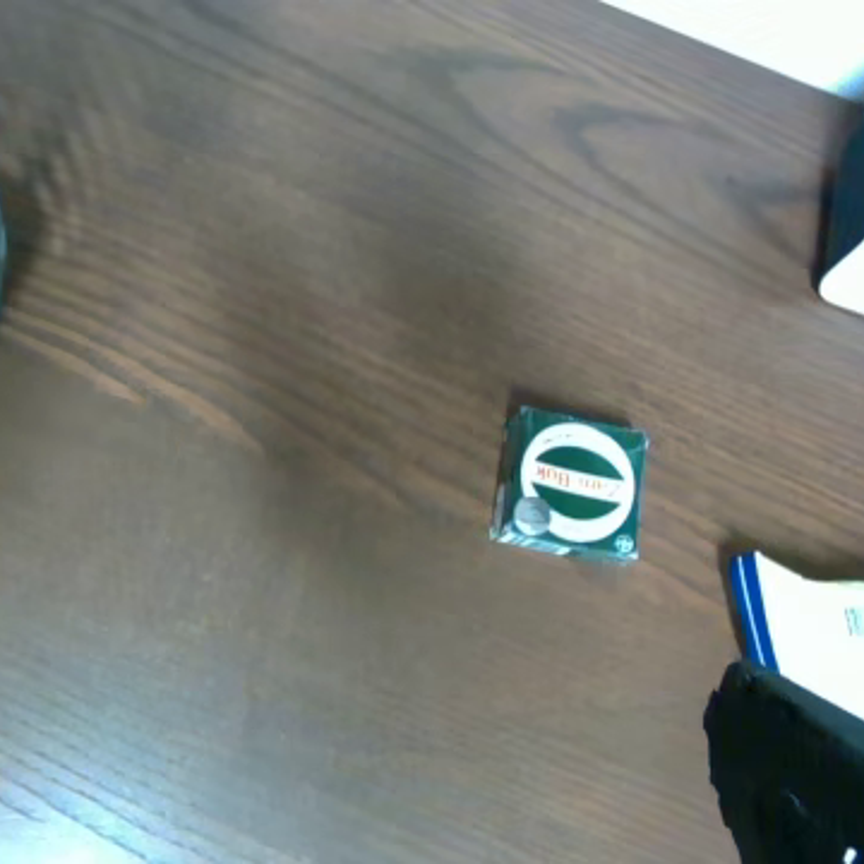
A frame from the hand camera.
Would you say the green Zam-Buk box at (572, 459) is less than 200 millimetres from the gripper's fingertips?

No.

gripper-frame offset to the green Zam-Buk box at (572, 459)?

Right by 116 millimetres, down by 100 millimetres and forward by 253 millimetres.

